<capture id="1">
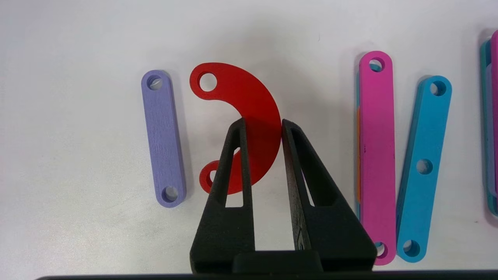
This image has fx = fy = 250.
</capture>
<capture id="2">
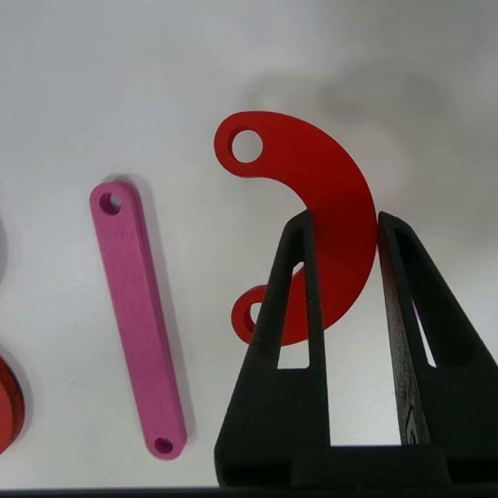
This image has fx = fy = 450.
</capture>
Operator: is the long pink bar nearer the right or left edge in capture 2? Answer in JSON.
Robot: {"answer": "left"}
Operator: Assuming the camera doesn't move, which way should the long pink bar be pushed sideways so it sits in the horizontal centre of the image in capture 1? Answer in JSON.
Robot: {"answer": "left"}
